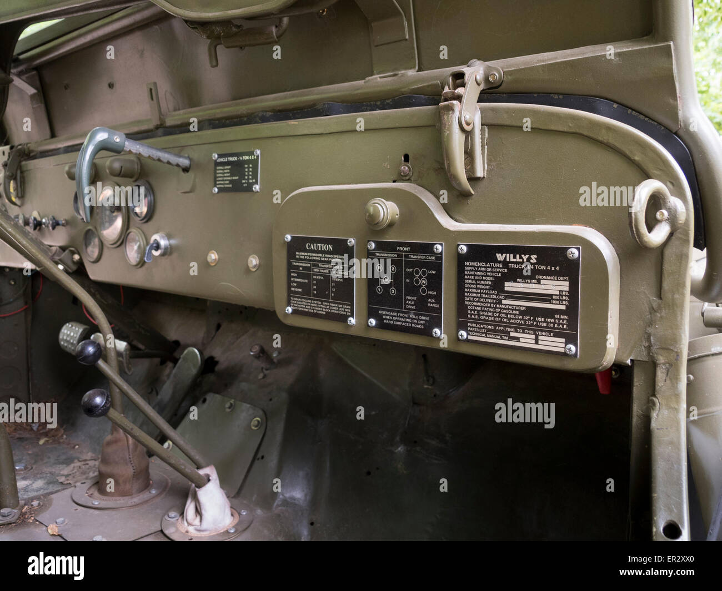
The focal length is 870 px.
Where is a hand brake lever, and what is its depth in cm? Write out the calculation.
Pixel: (115, 147)
Edges: (75, 167), (189, 157)
Apparent size = √((189 - 75)² + (167 - 157)²) = 114 px
Real size ≈ 13.4 cm
Depth = focal length · real size / apparent size = 870 · 13.4 / 114 = 102.3 cm
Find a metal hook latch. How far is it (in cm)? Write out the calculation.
Pixel: (465, 124)
Edges: (459, 191), (472, 60)
Apparent size = √((472 - 459)² + (191 - 60)²) = 132 px
Real size ≈ 13.0 cm
Depth = focal length · real size / apparent size = 870 · 13.0 / 132 = 85.7 cm
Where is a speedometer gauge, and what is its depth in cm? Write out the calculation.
Pixel: (112, 216)
Edges: (109, 184), (114, 245)
Apparent size = √((114 - 109)² + (245 - 184)²) = 61 px
Real size ≈ 8.8 cm
Depth = focal length · real size / apparent size = 870 · 8.8 / 61 = 125.5 cm
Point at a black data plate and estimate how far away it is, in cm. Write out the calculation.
Pixel: (519, 296)
Edges: (456, 277), (577, 314)
Apparent size = √((577 - 456)² + (314 - 277)²) = 127 px
Real size ≈ 12.2 cm
Depth = focal length · real size / apparent size = 870 · 12.2 / 127 = 83.6 cm
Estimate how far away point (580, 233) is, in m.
0.803
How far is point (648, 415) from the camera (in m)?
0.818
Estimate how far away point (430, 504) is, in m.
1.113
